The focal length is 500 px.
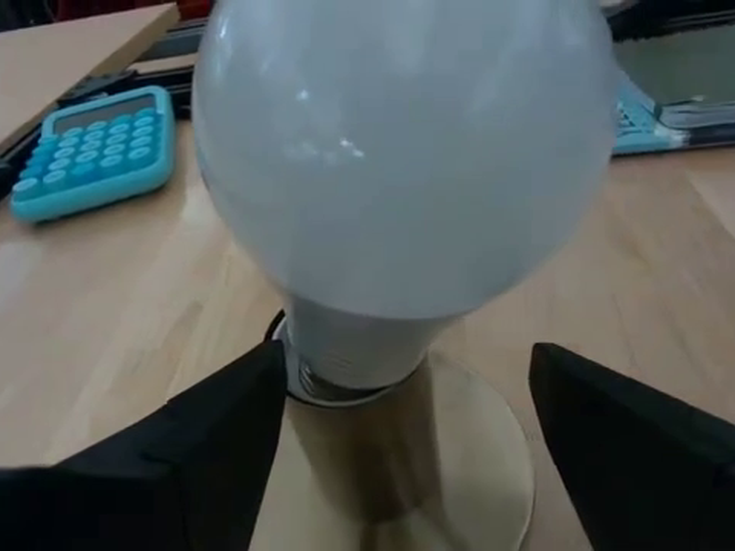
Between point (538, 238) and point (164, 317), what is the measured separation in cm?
21.8

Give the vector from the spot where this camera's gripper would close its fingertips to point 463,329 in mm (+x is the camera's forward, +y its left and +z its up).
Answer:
(102, -31, -3)

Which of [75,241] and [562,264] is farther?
[75,241]

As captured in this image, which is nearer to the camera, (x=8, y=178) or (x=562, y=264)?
(x=562, y=264)

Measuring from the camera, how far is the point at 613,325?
201mm

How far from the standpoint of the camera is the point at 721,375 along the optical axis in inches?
6.96

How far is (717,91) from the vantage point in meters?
0.298

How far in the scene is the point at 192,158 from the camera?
15.00 inches

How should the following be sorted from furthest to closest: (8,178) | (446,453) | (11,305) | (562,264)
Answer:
(8,178) > (11,305) > (562,264) > (446,453)

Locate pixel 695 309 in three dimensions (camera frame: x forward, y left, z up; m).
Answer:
(0.200, -0.133, -0.014)

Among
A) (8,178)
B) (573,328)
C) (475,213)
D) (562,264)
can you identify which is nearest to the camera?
(475,213)

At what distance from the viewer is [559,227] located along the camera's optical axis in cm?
7.1

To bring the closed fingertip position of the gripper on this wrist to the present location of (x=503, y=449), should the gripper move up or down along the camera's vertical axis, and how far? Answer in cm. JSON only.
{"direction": "down", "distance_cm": 3.9}

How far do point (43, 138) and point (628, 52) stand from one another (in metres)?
0.451

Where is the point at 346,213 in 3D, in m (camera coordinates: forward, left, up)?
(0.063, 0.003, 0.008)

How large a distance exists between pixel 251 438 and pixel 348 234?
0.132ft

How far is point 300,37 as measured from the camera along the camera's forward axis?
6.1 cm

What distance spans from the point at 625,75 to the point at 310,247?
354 millimetres

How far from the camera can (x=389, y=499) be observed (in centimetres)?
14.7

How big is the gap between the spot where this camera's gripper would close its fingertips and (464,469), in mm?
75

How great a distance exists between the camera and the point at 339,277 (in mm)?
68

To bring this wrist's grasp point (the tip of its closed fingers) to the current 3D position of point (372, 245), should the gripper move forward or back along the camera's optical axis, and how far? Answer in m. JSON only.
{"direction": "back", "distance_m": 0.044}

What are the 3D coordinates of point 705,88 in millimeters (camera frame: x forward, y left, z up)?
(302, -206, 115)

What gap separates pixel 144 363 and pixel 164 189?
0.167 meters

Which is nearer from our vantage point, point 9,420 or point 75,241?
point 9,420

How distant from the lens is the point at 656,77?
32.5cm
